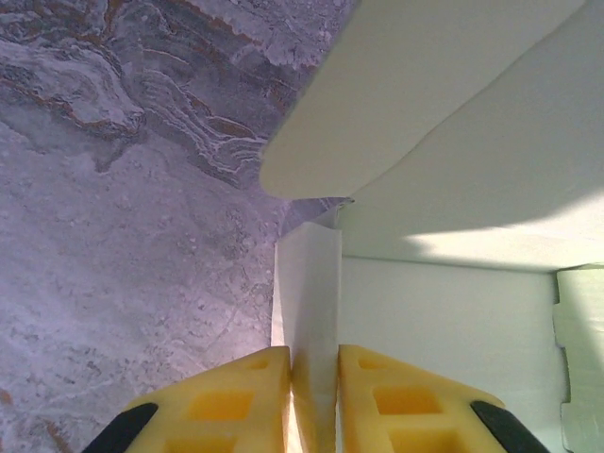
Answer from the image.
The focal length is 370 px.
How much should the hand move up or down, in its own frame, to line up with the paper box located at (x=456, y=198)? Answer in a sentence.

The up/down move of the end effector in its own frame that lines it up with the paper box located at (x=456, y=198) is 3.7 centimetres up.

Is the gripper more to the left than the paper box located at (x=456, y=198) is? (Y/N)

Y.

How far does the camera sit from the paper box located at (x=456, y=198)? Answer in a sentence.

From where the picture was taken, the paper box located at (x=456, y=198) is about 9.6 centimetres away.

